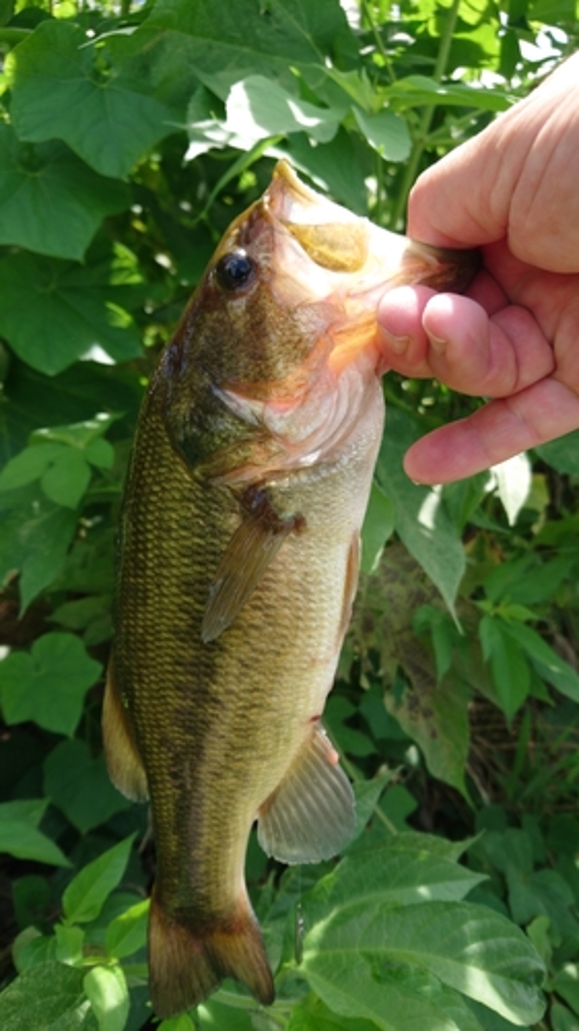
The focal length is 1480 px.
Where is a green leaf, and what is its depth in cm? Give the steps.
Pixel: (419, 510)
Edges: (388, 413), (452, 611)
Span in the image = sqrt((452 - 388)^2 + (611 - 413)^2) = 208 px
Physical span: about 8.1 cm
Distance from the camera = focal length * physical span / span in the image = 1480 * 8.1 / 208 = 57.6 cm
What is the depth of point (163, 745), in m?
0.47
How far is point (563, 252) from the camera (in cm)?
42.9
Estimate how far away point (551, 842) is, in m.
0.78
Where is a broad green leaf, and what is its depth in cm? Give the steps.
Pixel: (423, 949)
Edges: (305, 951), (542, 968)
Span in the image = sqrt((542 - 305)^2 + (968 - 951)^2) = 238 px
Physical span: about 7.8 cm
Distance from the camera = focal length * physical span / span in the image = 1480 * 7.8 / 238 = 48.5 cm
